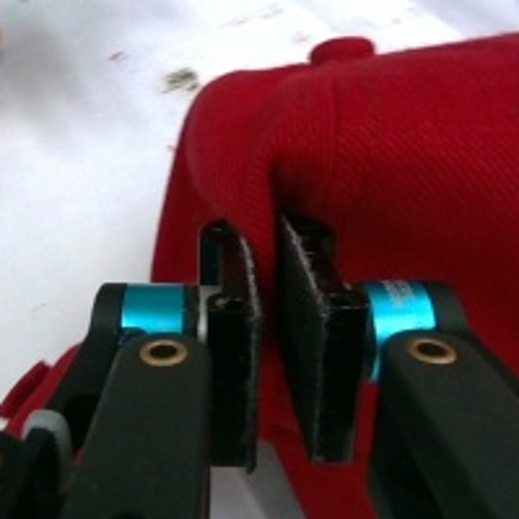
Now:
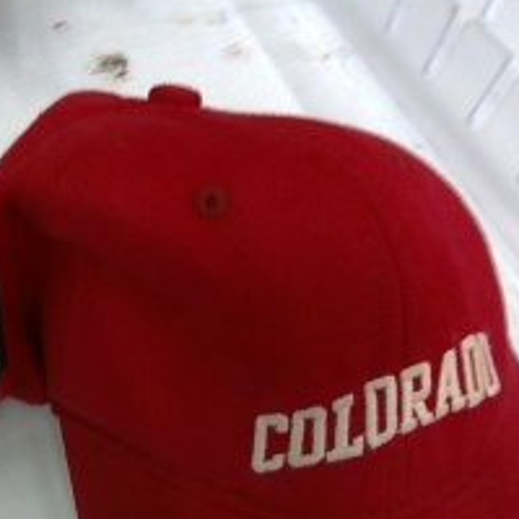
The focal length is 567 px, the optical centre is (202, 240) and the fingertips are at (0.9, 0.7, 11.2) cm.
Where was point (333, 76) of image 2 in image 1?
[413, 38]
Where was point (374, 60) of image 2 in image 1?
[450, 12]
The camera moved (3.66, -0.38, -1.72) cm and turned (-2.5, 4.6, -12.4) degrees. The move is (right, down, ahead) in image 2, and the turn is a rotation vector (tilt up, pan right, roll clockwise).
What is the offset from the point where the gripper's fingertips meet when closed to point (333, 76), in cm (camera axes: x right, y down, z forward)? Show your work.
Same point in image 1: (413, 38)
Lens distortion: small
Without the rotation = (413, 38) rotated by (2.5, -4.6, 12.4) degrees = (406, 61)
Parallax in x = 406 - 333 = 73 px
Pixels from centre = 406 - 202 = 204 px
Depth = (focal length × move right - pixels from centre × move ahead) / parallax = (567 × 3.66 - 204 × (-1.72)) / 73 = (2075.22 - (-350.88)) / 73 = 2426.1 / 73 = 33.2 cm
Right of the camera = (x - centre x) × depth / focal length = (333 - 202) × 33.2 / 567 = 7.7 cm
Down from the camera = (y - centre y) × depth / focal length = (76 - 240) × 33.2 / 567 = -9.6 cm
From the fingertips = (right, down, depth) - fingertips = (7.7, -9.6, 33.2) - (0.9, 0.7, 11.2) = (6.8, -10.3, 22.0) cm
Between the fingers? no
